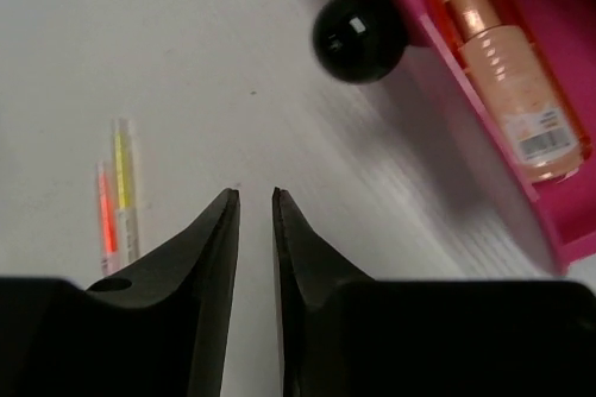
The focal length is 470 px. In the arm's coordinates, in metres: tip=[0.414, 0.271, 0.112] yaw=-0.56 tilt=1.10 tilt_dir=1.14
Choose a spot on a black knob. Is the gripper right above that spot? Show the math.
Black knob: pixel (361, 36)
Where the gripper would land: (308, 216)
Offset right in the image: about 0.035 m
Offset up in the image: about 0.049 m
Image right, in the arm's axes = (cos(yaw), sin(yaw)) = (cos(-0.56), sin(-0.56)) = (0.847, -0.531)
Image up, in the arm's axes = (-sin(yaw), cos(yaw)) = (0.531, 0.847)
Move = offset right * image right + offset up * image up = 0.035 * (0.847, -0.531) + 0.049 * (0.531, 0.847) = (0.056, 0.023) m
Target = tip + move = (0.414, 0.271) + (0.056, 0.023) = (0.470, 0.294) m
Length of the move = sqrt(0.056^2 + 0.023^2) = 0.061 m
Lined up (within 0.02 m)? 0.061 >= 0.02, so no
